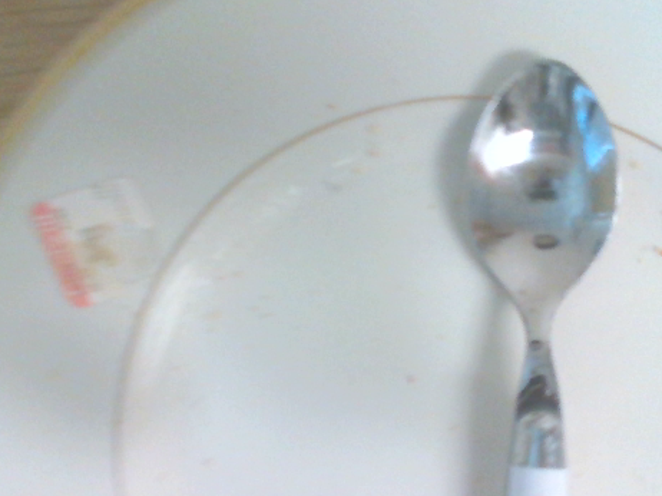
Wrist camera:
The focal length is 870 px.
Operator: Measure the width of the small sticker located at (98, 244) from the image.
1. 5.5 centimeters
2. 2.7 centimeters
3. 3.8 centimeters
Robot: 2. 2.7 centimeters
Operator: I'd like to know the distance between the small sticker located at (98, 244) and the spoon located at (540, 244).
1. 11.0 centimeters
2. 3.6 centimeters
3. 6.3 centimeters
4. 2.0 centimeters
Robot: 1. 11.0 centimeters
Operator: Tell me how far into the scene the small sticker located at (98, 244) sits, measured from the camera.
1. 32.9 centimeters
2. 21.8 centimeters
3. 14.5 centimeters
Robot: 2. 21.8 centimeters
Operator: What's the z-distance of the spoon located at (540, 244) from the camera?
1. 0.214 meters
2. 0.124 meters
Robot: 1. 0.214 meters
